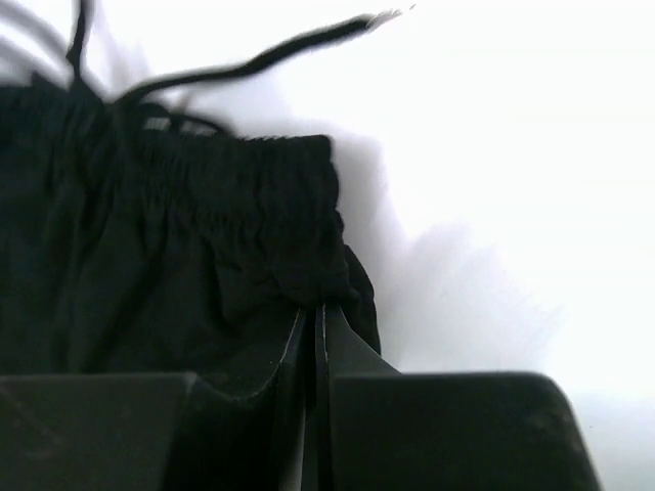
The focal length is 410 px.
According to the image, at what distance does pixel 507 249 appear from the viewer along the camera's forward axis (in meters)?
0.167

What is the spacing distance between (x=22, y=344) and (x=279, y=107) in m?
0.179

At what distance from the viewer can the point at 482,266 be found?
0.172m

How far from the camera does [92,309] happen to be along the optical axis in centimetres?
18.4

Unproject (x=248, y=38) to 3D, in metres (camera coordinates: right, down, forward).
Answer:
(-0.036, -0.092, 0.176)

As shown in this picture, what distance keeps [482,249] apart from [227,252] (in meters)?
0.105

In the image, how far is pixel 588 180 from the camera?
0.496 feet

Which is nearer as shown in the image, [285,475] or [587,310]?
[285,475]

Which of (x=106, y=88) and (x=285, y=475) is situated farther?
(x=106, y=88)

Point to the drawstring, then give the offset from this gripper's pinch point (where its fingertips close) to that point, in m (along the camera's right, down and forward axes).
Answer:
(247,68), offset (-0.032, -0.099, 0.031)

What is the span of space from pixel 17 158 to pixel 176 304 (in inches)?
4.37

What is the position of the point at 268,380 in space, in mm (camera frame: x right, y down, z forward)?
(-11, 24, 71)

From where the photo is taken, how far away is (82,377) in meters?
0.033

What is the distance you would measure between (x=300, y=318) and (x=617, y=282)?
0.433ft

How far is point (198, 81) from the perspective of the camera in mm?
187

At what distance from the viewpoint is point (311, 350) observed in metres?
0.096

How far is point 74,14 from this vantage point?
7.91 inches
